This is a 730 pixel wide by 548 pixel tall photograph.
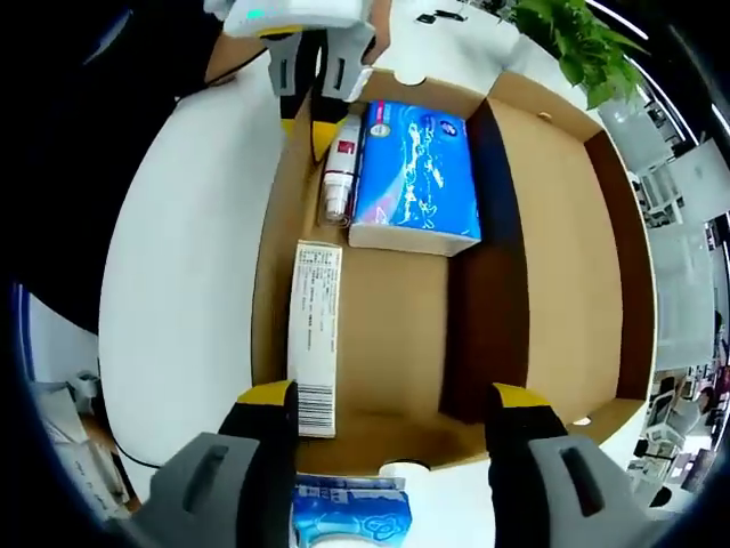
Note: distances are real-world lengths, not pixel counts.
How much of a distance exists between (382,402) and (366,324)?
0.231 feet

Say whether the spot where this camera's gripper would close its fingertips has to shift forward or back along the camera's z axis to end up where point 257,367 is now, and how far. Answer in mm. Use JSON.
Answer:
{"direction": "back", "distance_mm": 31}

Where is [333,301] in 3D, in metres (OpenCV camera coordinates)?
(-0.027, 0.013, 0.133)

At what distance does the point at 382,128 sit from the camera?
0.172m

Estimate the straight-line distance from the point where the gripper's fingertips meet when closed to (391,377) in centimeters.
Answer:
7.3

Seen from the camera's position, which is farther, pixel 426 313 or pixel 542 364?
pixel 426 313

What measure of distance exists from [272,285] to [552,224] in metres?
0.195

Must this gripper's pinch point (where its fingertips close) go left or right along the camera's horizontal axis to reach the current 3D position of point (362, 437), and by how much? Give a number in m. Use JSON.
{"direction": "left", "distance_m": 0.024}

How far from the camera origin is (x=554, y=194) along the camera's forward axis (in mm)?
152

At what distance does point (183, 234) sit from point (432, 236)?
0.790 ft

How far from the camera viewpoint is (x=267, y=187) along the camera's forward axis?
0.205 meters

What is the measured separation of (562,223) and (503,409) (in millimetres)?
151

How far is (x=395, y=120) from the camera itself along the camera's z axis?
0.175 m

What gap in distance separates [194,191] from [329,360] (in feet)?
0.763

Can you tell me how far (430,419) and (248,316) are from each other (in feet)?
0.579

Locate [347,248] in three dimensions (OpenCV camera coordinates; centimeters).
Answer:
(-3.0, -2.6, 20.8)

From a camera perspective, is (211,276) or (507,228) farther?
(211,276)

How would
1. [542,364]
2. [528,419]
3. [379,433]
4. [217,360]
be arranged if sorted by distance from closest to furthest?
[528,419]
[542,364]
[379,433]
[217,360]

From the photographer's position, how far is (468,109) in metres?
0.180

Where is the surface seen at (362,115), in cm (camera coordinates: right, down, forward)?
(-2.0, -16.1, 19.9)

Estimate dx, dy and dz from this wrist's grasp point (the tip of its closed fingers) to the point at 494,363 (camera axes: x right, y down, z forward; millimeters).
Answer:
(68, 4, 21)

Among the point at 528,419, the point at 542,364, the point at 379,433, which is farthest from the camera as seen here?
the point at 379,433

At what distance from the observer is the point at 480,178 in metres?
0.180

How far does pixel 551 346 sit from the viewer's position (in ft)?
0.417

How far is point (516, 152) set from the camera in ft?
0.500

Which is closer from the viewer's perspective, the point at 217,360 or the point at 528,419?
the point at 528,419

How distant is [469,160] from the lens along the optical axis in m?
0.181
